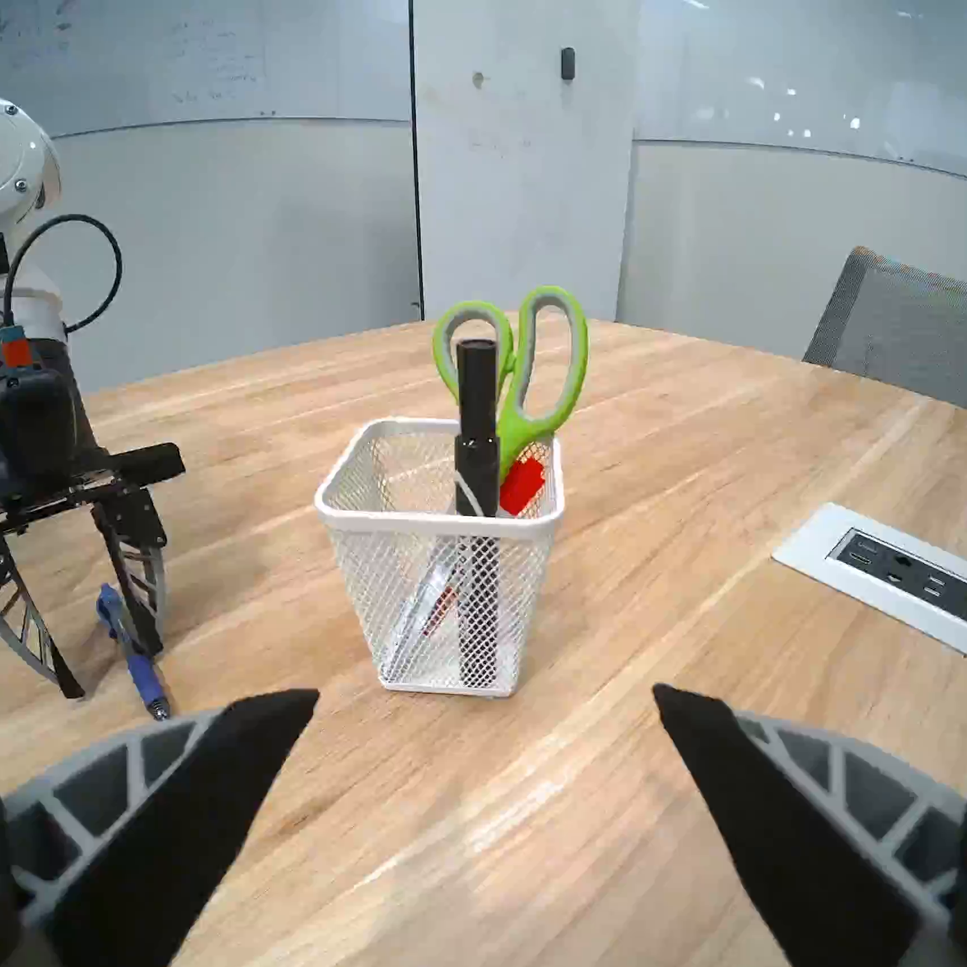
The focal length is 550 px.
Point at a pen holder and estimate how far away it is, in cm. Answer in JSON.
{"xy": [442, 585], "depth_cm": 22.2}
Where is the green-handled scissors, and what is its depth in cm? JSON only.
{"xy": [518, 433], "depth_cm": 25.8}
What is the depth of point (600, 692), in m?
0.274
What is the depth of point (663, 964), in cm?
17.1
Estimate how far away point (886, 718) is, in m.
0.256
